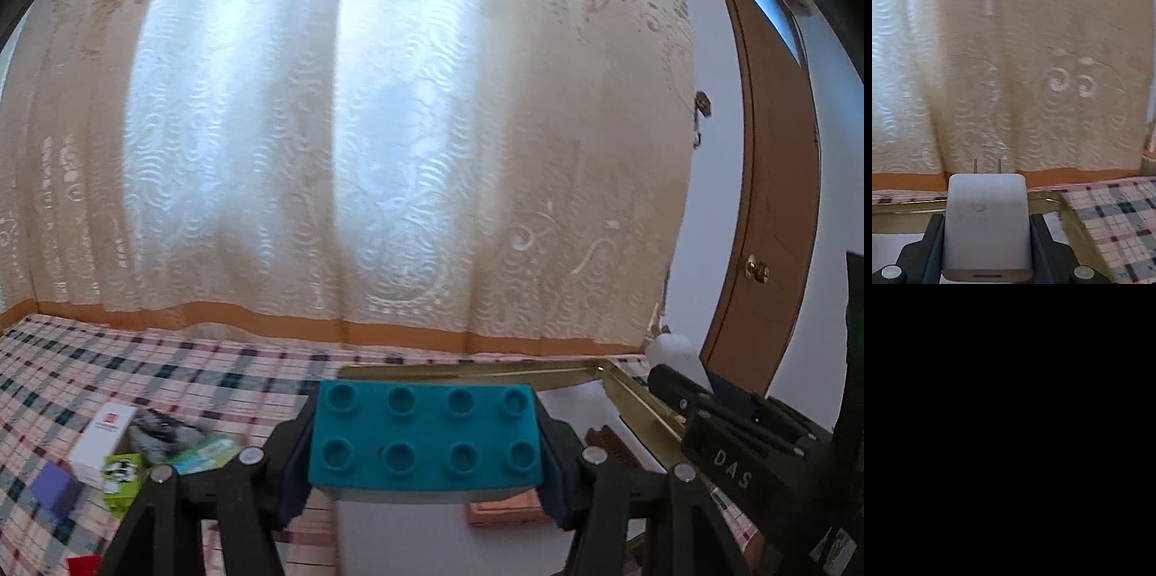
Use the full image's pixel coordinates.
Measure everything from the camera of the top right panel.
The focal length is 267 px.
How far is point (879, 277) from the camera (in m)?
0.07
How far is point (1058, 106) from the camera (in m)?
0.32
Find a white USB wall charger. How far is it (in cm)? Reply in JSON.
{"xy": [988, 227], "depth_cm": 10.6}
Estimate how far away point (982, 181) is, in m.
0.12
